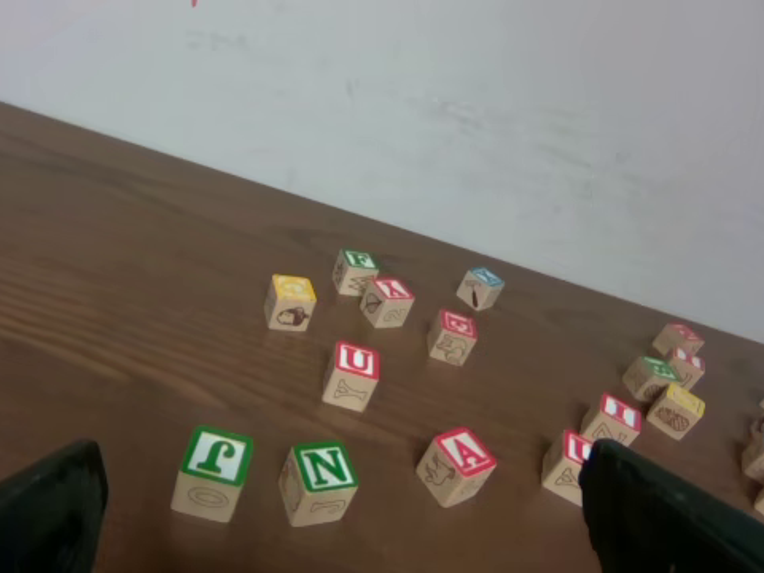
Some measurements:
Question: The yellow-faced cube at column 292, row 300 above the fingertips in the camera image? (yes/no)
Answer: yes

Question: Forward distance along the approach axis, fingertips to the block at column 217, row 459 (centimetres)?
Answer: 11.7

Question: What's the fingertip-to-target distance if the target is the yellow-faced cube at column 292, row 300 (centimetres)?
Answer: 29.3

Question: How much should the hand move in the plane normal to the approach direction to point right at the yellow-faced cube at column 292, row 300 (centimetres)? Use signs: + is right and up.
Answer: (-3.4, -10.6)

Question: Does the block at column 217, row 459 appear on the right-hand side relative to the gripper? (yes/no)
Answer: no

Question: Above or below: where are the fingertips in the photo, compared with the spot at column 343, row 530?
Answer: above

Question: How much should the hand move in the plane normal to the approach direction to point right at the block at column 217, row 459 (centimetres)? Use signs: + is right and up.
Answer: (-5.8, -11.2)

